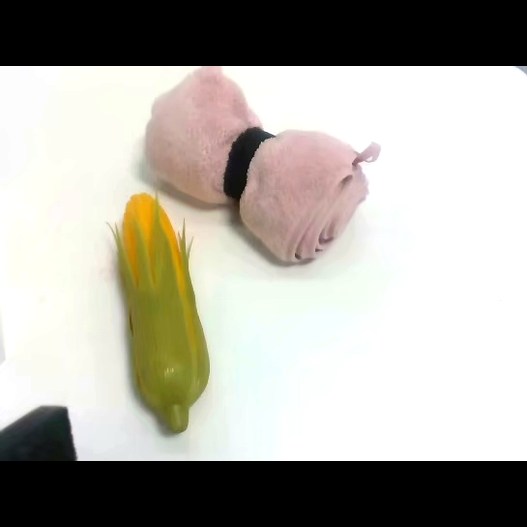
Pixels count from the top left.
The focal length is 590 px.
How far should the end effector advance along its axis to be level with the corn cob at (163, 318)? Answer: The fingertips would draw even with the corn cob at (163, 318) after a forward move of 10.2 in.
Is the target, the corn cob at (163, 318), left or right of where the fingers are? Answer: Relative to the gripper, the corn cob at (163, 318) is on the left.
